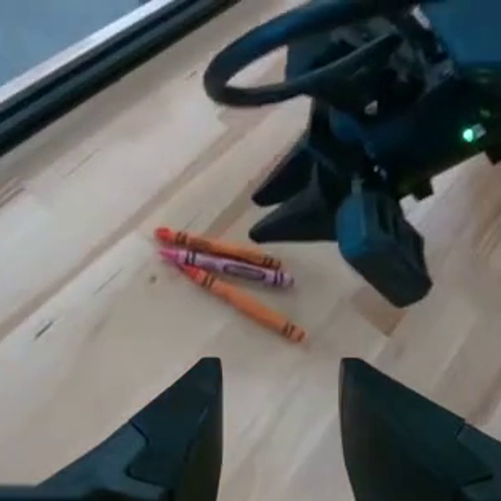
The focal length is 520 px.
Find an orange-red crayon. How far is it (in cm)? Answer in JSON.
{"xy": [244, 303], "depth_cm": 34.2}
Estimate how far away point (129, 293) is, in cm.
33.0
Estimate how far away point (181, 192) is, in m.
0.368
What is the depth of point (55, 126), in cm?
36.2
